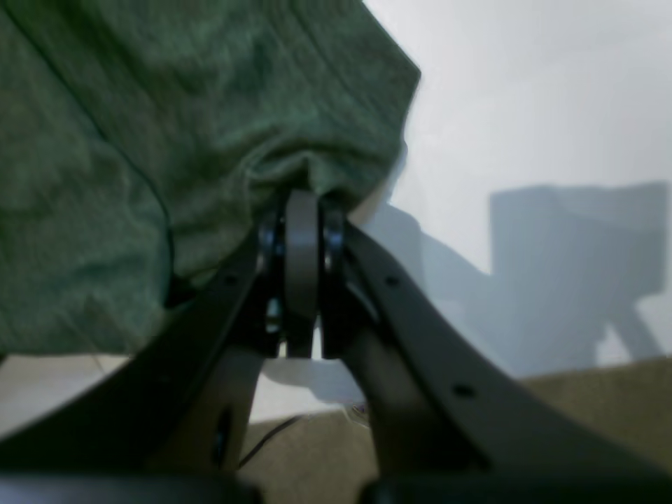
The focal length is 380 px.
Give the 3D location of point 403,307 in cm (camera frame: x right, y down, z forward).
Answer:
(1.3, 1.1, 7.6)

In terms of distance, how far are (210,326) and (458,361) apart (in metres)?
0.043

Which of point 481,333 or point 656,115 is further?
point 481,333

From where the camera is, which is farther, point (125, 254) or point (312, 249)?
point (125, 254)

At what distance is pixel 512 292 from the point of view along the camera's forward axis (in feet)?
0.420

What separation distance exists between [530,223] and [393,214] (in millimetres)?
41

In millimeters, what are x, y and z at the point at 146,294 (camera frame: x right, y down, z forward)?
(-73, 16, 144)

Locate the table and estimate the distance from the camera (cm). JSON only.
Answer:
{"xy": [561, 104], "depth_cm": 10.9}

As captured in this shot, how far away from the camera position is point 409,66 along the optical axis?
0.114 meters

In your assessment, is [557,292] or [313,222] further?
[557,292]

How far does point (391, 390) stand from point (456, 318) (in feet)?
0.231

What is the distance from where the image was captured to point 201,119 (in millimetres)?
124

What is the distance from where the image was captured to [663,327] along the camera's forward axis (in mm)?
121

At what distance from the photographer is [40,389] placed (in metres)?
0.202

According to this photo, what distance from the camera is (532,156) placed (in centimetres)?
11.5

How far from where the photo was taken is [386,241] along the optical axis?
0.133 meters

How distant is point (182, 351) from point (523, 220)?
104mm

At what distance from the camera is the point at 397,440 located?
0.236 feet
